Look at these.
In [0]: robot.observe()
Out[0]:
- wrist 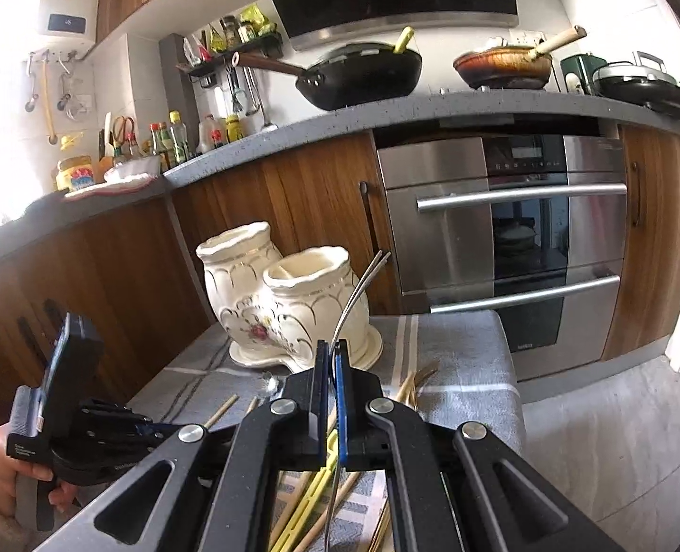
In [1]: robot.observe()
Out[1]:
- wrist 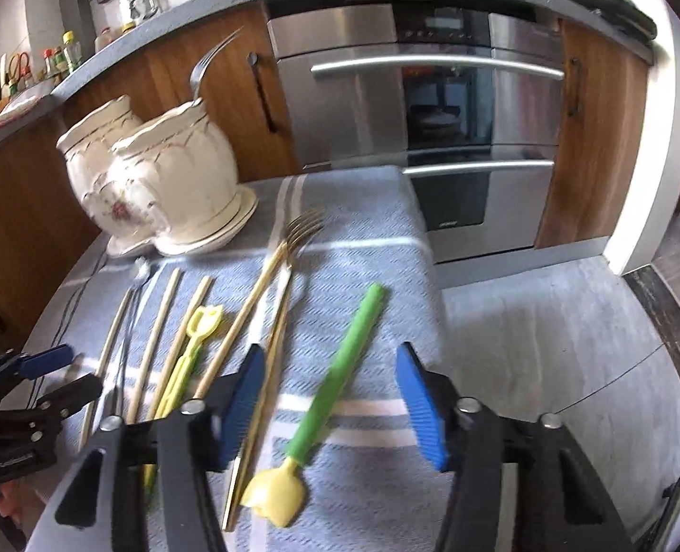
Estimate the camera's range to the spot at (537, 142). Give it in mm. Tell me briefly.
494 millimeters from the camera.
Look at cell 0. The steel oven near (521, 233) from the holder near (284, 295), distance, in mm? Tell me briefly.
~501 millimeters
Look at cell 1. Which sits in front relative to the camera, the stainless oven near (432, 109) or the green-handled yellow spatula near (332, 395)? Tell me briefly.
The green-handled yellow spatula, I think.
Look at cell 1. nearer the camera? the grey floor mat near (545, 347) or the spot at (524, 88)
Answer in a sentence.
The spot at (524, 88) is closer.
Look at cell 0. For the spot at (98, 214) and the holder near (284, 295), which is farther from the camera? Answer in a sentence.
The spot at (98, 214) is further away.
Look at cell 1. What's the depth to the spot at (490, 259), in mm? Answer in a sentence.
I'd estimate 742 millimeters.
